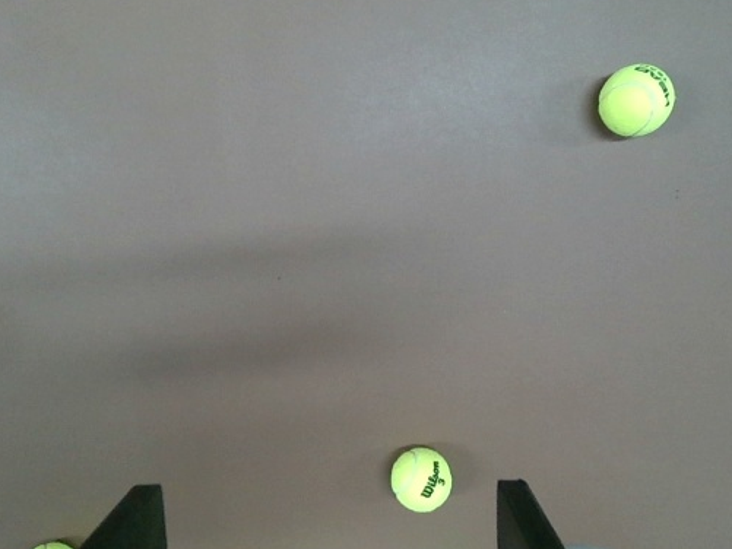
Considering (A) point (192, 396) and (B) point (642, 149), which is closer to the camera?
(B) point (642, 149)

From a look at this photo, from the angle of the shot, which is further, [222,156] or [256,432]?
[256,432]

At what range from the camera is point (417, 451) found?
2.082ft

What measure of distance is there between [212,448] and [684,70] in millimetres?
657

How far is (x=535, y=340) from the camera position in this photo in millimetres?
629

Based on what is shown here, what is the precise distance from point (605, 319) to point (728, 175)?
0.636 feet

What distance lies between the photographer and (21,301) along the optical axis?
0.63m

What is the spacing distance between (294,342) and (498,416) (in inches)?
9.86

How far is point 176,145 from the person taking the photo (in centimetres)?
59.1

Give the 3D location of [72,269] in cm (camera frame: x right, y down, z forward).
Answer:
(-32.3, -0.5, 62.1)

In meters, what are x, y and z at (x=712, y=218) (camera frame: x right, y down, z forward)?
(0.369, -0.060, 0.596)

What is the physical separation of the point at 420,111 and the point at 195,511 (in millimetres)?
537

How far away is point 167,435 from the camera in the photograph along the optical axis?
662 millimetres

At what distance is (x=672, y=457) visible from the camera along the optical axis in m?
0.66

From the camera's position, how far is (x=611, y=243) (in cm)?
60.4

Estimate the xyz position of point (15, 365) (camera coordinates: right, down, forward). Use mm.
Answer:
(-404, 105, 646)

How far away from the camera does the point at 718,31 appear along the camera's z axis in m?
0.56

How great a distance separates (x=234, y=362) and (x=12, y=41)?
40.1 cm

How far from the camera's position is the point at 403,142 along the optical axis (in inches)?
23.07

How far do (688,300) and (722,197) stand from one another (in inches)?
4.48

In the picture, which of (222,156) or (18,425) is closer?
(222,156)
